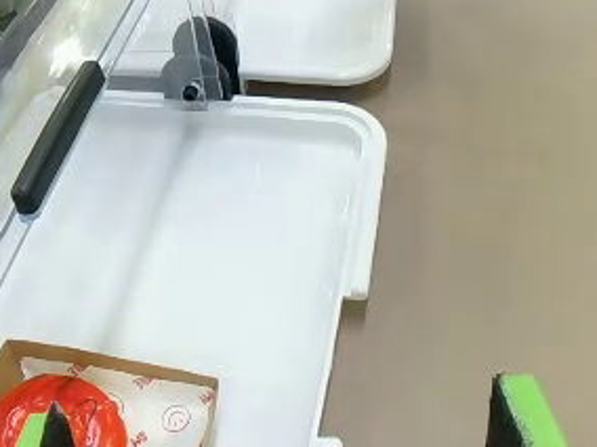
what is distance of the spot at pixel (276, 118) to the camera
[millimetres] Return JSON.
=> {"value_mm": 595}
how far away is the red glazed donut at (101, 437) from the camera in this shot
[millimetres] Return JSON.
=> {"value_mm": 412}
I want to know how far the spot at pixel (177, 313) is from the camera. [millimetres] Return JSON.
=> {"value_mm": 498}
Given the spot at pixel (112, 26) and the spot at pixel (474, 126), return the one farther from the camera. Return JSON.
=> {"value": "spot at pixel (474, 126)"}
